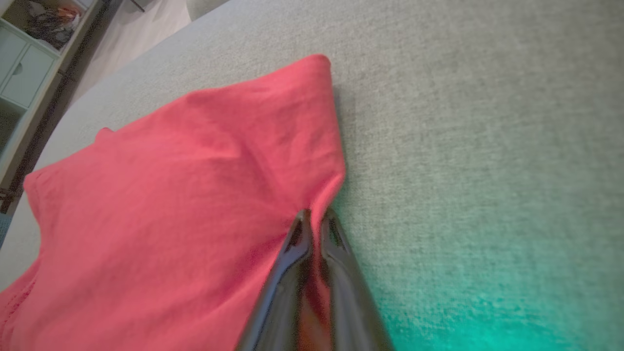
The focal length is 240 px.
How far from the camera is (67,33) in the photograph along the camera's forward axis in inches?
63.94

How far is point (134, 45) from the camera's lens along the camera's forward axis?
1.38m

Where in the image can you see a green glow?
(487,322)

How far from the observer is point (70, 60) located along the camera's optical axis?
172.3 cm

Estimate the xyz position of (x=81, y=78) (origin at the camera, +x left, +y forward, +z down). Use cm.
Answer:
(168.4, 167.9, -85.4)

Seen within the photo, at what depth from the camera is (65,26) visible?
1.63 m

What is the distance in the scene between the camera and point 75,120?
1.022 feet

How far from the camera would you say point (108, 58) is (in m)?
1.53

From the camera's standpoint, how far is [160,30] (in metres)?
1.27

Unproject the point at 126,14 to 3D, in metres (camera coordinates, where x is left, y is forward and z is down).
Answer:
(1.342, 1.659, -1.310)

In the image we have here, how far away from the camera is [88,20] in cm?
176.7
